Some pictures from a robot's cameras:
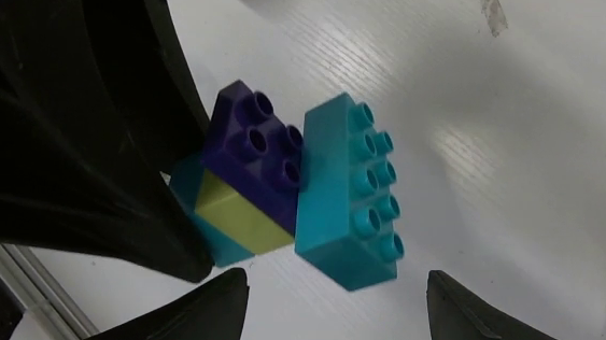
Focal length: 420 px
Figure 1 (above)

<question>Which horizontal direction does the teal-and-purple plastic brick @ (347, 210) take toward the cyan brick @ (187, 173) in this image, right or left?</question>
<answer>left</answer>
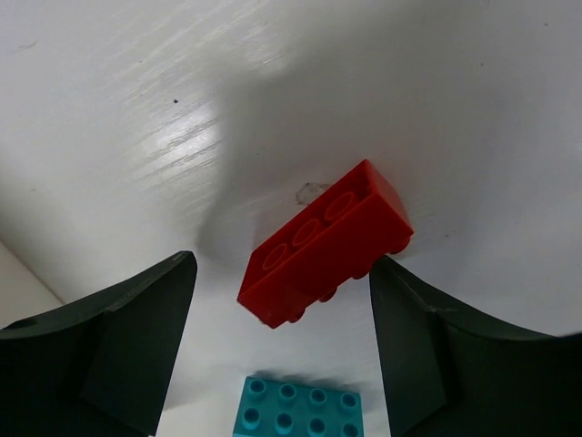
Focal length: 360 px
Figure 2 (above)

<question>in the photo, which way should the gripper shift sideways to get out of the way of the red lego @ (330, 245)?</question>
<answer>left</answer>
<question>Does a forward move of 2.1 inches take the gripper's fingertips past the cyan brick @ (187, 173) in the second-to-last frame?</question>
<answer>Yes</answer>
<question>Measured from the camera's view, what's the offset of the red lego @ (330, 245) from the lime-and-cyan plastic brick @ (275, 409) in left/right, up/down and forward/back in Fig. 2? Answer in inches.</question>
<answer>right 0.8, up 3.4, back 2.5</answer>
